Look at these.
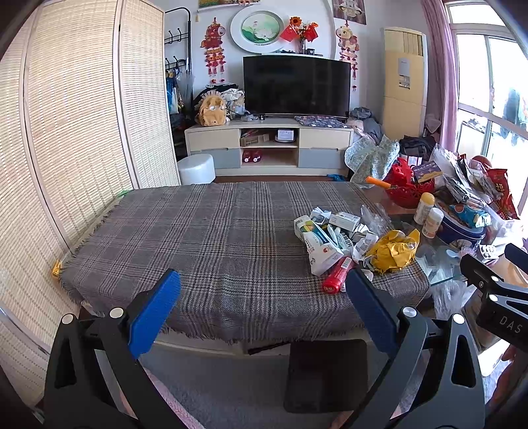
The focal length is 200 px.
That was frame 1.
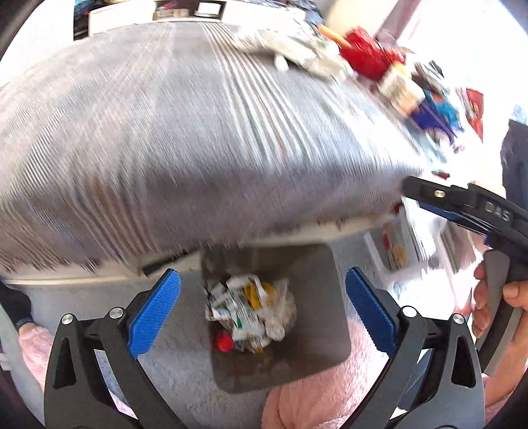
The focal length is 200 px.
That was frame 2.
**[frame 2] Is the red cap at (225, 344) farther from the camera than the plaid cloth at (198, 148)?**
Yes

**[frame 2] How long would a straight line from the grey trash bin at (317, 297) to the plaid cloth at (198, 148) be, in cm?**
29.8

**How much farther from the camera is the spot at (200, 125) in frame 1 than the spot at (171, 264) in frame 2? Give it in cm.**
127.4

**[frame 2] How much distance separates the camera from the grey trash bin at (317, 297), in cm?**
31.3

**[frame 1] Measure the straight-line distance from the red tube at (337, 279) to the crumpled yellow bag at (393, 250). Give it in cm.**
12.8

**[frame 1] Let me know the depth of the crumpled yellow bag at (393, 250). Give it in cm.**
34.0

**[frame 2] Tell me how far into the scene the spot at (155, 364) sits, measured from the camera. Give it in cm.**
28.7

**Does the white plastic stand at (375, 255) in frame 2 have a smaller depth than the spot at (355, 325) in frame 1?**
No

